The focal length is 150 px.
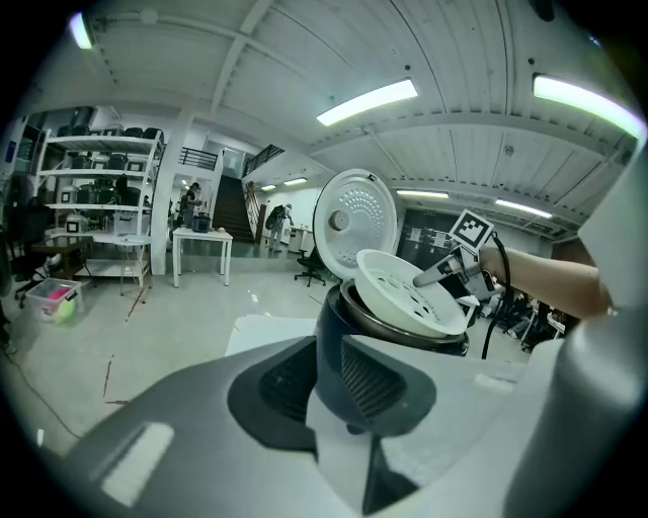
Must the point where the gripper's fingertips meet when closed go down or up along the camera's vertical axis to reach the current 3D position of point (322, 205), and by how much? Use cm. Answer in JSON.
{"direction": "up", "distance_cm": 16.1}

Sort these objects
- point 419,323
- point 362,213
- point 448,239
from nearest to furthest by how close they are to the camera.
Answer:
point 419,323, point 362,213, point 448,239

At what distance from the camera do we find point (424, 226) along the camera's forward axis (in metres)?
4.40

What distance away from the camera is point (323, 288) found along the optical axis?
9.792 feet

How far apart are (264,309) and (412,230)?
4948 mm

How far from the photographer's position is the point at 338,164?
11.081 feet

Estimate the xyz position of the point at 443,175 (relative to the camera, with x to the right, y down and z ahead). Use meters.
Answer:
(2.520, -1.832, 2.490)

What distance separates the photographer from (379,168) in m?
3.11

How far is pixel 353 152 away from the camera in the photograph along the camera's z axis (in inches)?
105.80

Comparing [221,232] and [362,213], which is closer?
[362,213]

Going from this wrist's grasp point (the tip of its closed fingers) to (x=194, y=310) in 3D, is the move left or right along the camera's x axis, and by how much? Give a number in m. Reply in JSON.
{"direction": "left", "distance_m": 1.488}

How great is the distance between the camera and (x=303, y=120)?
2.07m

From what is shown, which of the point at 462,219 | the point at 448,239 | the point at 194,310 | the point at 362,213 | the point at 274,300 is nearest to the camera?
the point at 462,219

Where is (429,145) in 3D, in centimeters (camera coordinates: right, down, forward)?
(167.6, -187.0, 179.6)

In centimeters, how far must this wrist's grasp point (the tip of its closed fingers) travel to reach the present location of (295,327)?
42.1

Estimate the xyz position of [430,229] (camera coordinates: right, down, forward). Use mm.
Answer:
(3407, -1053, 4284)

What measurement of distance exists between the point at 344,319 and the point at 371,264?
0.458ft

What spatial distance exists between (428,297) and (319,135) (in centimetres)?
333.9

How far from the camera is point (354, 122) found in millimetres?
1893

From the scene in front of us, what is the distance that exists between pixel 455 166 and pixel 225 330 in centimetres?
424.2

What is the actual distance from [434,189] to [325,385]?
4105 mm

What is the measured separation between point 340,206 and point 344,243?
82 mm

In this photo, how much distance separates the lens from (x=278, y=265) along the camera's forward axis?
344.1 centimetres

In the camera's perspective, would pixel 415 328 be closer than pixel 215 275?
Yes

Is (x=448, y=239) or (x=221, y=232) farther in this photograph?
(x=448, y=239)

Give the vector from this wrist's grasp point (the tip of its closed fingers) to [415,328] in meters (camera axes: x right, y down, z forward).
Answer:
(0.105, 0.030, 0.055)

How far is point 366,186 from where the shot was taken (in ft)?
1.12
